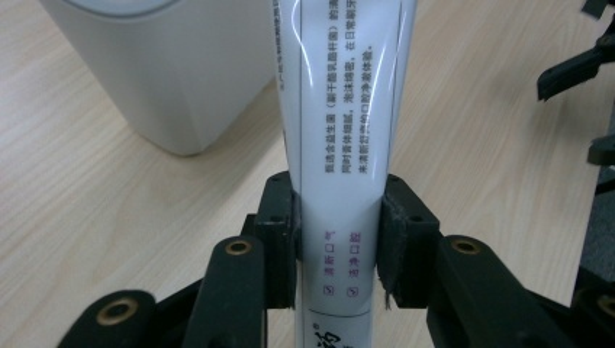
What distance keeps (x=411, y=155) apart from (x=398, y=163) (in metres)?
0.013

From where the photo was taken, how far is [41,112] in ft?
0.730

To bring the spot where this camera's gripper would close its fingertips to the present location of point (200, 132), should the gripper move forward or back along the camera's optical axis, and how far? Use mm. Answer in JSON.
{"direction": "forward", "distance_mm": 83}

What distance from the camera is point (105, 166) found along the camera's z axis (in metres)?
0.209

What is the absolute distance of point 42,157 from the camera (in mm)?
207

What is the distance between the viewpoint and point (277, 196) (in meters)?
0.084

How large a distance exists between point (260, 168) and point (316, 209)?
141 millimetres

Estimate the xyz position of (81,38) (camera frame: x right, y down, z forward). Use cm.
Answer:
(-10.1, -6.1, 14.0)

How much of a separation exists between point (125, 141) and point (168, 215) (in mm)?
67

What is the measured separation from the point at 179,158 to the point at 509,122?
0.870 ft

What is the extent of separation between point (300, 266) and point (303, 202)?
23 mm

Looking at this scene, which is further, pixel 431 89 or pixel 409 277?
pixel 431 89

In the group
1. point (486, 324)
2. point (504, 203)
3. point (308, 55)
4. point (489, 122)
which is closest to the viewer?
point (486, 324)

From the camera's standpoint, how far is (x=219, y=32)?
157mm

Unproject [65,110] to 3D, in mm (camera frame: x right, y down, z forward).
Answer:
(-174, -46, 225)

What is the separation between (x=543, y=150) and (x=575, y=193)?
0.131 feet

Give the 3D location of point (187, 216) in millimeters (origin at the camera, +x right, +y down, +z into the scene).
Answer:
(-76, 27, 198)

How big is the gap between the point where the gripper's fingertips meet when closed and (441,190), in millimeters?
142

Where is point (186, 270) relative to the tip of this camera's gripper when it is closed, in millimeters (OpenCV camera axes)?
(-80, 49, 70)

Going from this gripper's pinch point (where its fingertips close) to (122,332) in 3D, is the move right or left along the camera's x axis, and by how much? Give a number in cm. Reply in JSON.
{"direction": "left", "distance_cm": 4.0}

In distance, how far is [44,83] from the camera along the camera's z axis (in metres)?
0.235

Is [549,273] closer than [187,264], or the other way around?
[187,264]

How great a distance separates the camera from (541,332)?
0.048 metres

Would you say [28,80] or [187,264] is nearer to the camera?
[187,264]

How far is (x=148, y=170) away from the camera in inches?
8.28

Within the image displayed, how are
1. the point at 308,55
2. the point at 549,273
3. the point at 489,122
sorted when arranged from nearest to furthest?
1. the point at 308,55
2. the point at 549,273
3. the point at 489,122

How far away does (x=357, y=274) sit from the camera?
0.091 meters
